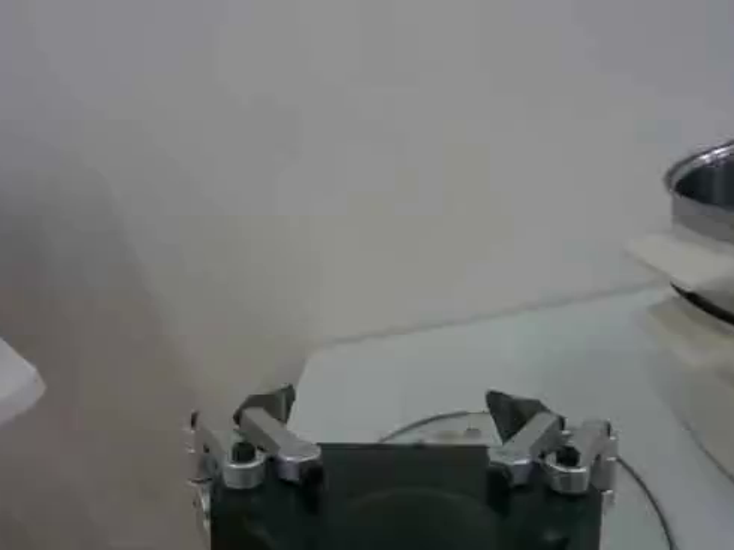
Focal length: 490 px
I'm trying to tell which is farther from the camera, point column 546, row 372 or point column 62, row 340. point column 62, row 340
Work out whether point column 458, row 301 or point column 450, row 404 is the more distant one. point column 458, row 301
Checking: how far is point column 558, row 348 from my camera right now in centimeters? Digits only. 59.0
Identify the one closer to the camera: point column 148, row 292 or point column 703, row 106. point column 703, row 106
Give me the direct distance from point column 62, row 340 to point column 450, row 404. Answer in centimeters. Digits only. 67.3
